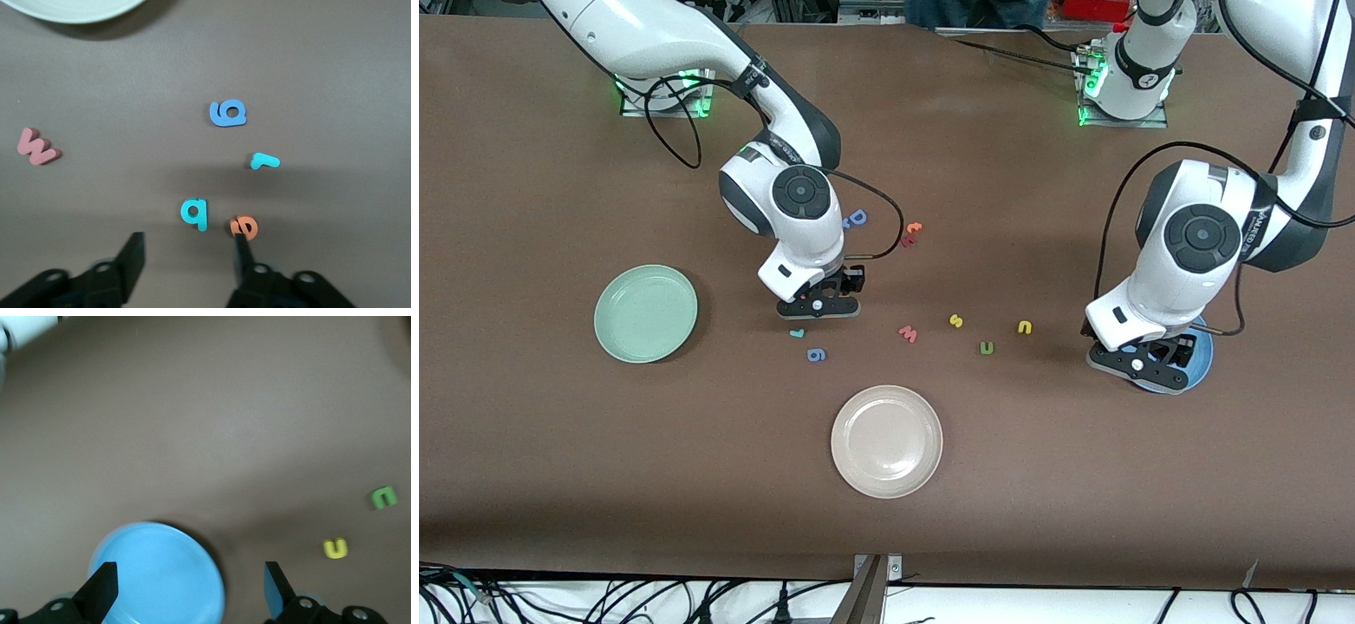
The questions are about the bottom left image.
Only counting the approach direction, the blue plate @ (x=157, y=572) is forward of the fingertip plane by 7.6 in.
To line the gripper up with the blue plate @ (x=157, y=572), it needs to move 2.5 in to the left.
